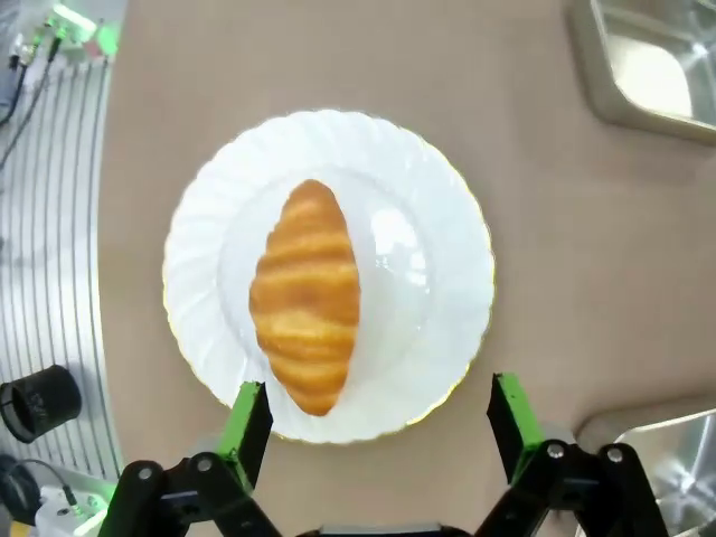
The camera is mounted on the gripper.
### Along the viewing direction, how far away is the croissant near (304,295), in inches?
approximately 8.7 inches

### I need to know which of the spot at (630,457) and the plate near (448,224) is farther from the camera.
the plate near (448,224)

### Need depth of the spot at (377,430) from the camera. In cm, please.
approximately 25.9 centimetres

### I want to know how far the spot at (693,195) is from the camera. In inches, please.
approximately 9.7 inches

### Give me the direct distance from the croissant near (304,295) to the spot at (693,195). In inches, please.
approximately 12.4 inches

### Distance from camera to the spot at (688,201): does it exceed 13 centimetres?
yes

